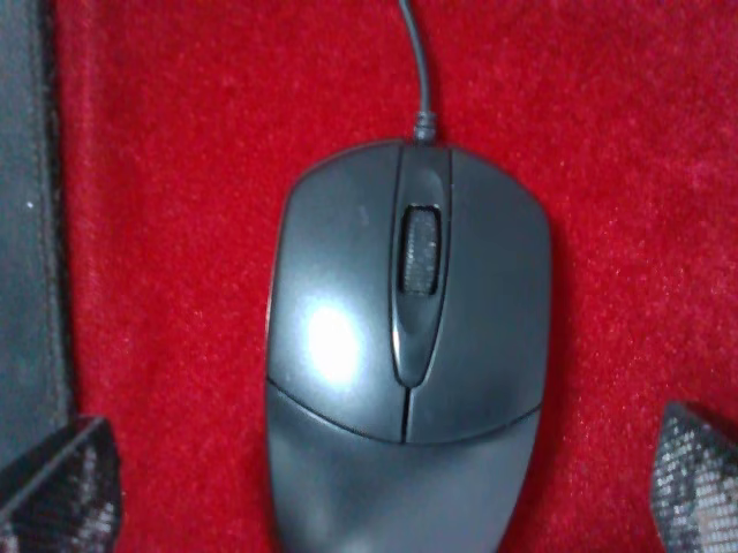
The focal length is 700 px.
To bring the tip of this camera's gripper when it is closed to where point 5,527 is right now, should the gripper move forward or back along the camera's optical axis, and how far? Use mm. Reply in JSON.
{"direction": "back", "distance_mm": 26}

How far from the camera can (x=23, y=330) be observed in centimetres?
16.5

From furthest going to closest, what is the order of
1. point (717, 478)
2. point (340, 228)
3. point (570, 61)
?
point (570, 61) → point (340, 228) → point (717, 478)

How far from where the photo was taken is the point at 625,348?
173 mm

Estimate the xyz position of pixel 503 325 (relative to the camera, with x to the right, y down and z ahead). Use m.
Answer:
(0.027, 0.010, 0.142)

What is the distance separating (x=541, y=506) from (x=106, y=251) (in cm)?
12.2

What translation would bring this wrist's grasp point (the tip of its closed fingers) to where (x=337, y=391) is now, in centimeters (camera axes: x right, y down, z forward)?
(-0.9, -0.8, 1.7)

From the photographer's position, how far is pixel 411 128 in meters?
0.165

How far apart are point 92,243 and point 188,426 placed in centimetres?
4.9

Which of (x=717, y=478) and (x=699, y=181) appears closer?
(x=717, y=478)

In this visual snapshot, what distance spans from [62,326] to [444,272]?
0.091 meters

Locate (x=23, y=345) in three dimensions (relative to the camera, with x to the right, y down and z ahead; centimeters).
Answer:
(-8.1, 1.6, 16.6)

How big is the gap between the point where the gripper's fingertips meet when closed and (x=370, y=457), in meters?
0.017

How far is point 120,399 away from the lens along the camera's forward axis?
0.558 ft

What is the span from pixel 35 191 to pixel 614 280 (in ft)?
0.450

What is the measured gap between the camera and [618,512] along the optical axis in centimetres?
17.7

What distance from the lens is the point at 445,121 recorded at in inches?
6.50

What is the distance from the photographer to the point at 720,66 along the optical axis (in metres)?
0.166

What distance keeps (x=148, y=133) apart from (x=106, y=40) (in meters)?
0.022

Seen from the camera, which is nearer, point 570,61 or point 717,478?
point 717,478

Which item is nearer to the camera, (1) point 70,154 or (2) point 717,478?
(2) point 717,478

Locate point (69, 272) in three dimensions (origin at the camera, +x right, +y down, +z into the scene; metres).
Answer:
(-0.071, -0.001, 0.166)

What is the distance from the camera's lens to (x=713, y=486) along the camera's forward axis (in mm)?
107

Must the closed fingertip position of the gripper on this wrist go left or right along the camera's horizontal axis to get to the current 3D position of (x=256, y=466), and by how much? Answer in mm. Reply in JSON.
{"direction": "left", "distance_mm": 31}

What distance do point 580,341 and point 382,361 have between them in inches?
2.38

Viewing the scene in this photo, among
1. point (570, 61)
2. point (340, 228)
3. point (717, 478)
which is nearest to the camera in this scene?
point (717, 478)

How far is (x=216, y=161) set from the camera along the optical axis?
0.164 meters
